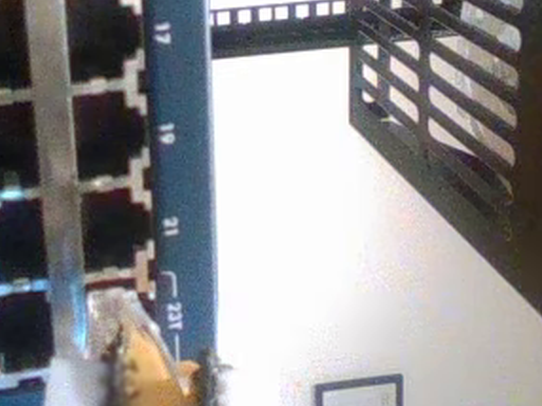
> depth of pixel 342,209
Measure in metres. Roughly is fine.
3.5 metres
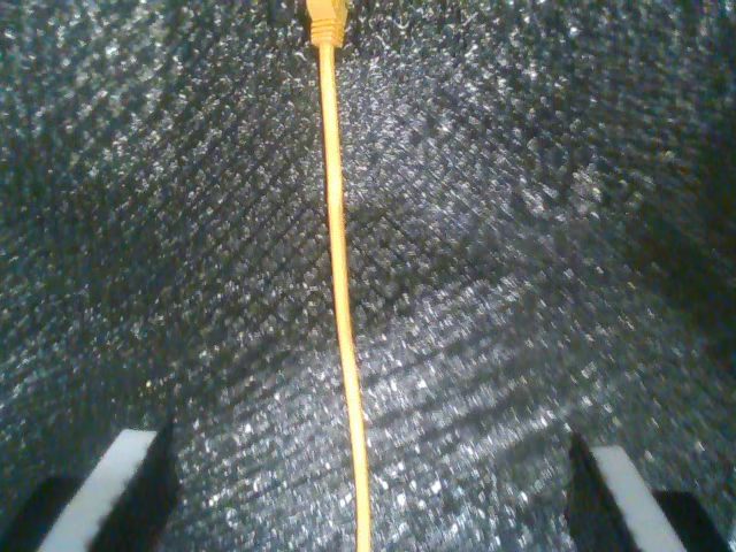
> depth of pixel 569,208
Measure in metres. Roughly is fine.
0.3 metres
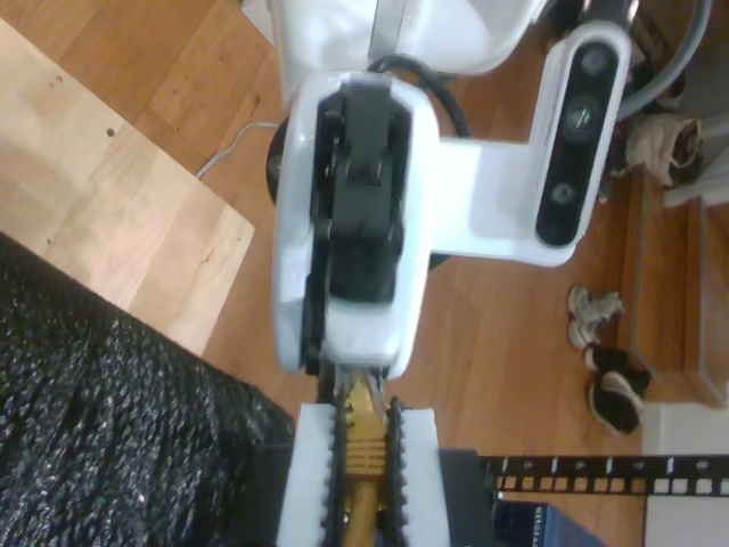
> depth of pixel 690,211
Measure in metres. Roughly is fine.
2.5 metres
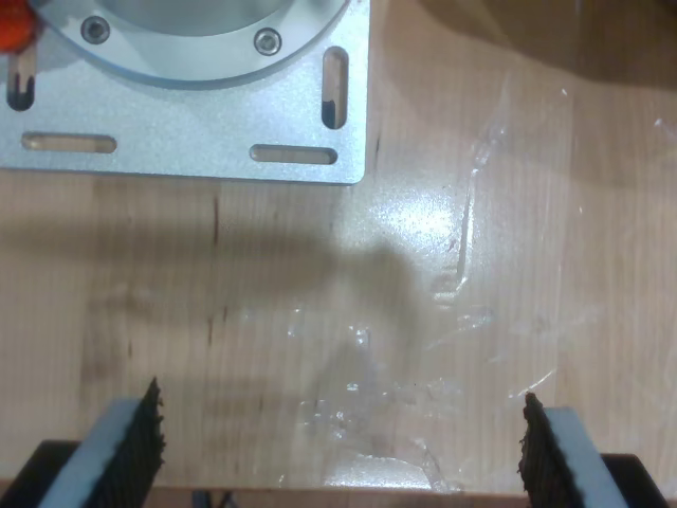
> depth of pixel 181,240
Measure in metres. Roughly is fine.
0.2 metres
